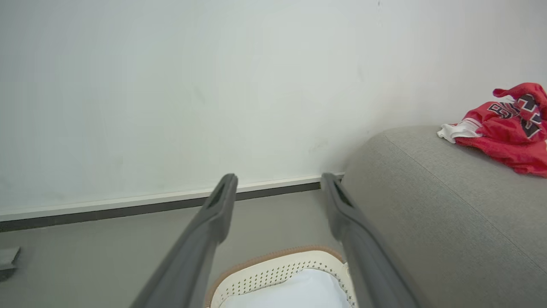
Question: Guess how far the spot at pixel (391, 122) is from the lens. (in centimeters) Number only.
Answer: 73.6

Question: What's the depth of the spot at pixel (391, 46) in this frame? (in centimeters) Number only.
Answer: 55.5

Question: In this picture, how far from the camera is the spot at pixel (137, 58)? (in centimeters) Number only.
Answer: 40.4

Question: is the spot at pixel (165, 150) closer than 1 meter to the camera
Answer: Yes

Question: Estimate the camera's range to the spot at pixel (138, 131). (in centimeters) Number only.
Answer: 49.0

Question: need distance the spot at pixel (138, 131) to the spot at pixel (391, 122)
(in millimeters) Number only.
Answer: 783

